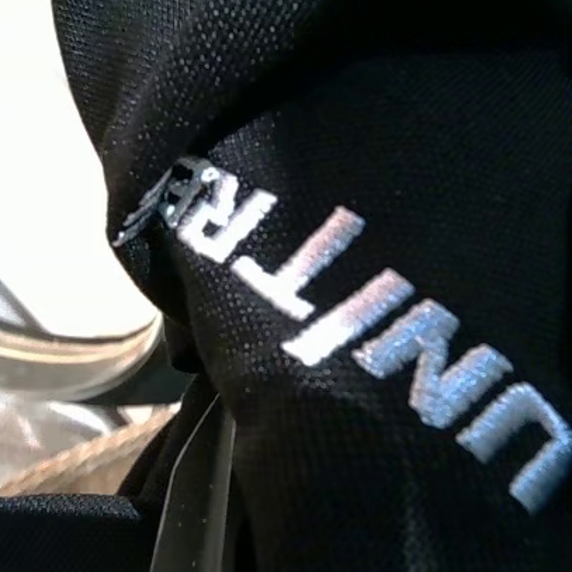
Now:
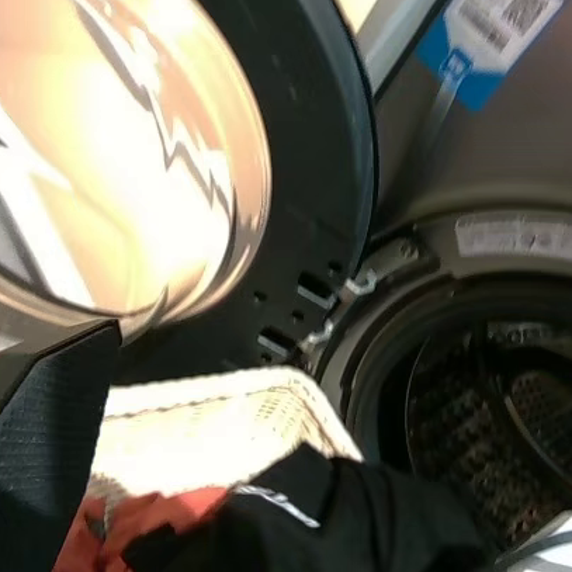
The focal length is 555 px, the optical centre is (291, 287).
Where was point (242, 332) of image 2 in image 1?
hidden
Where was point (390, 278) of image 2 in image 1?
hidden
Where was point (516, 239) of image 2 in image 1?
hidden
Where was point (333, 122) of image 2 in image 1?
hidden
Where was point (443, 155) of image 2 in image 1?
hidden
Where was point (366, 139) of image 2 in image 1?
hidden
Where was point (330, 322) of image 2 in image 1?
hidden
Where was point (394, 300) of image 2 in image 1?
hidden
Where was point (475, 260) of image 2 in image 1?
hidden
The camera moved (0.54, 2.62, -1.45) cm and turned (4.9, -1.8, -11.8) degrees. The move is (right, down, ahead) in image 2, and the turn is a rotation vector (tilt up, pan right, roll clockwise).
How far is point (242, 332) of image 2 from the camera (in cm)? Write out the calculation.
Same point in image 1: hidden, so can't triangulate
Depth ≈ 43.0 cm
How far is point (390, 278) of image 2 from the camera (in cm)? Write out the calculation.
Same point in image 1: hidden, so can't triangulate
Depth ≈ 41.2 cm
